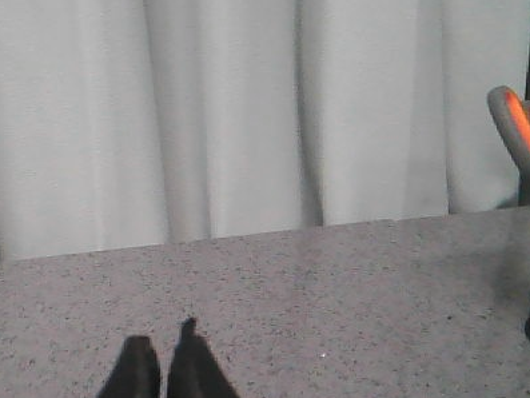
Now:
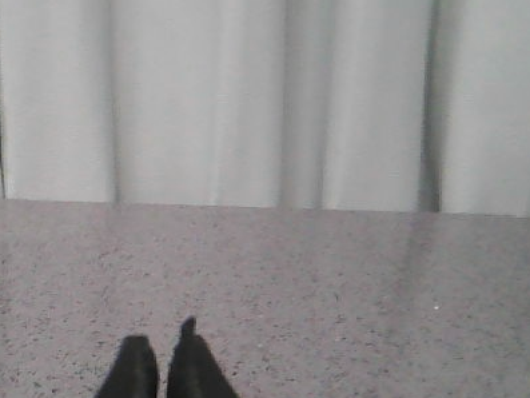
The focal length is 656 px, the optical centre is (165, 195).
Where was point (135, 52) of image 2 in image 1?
out of view
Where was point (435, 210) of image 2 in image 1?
[319, 224]
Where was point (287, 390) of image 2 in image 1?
out of view
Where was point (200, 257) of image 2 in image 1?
[90, 323]
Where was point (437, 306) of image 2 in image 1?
[325, 350]
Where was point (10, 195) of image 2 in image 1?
out of view
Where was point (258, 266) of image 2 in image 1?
[149, 326]
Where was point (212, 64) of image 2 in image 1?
[81, 108]
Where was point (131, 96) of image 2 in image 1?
out of view
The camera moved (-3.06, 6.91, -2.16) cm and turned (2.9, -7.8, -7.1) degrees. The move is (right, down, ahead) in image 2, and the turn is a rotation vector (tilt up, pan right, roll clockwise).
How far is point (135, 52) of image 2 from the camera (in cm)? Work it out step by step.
In image 1: out of view, so can't triangulate
Depth by eye ≈ 61.8 cm
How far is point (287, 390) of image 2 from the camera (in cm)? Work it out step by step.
In image 1: out of view, so can't triangulate
Depth by eye ≈ 35.1 cm
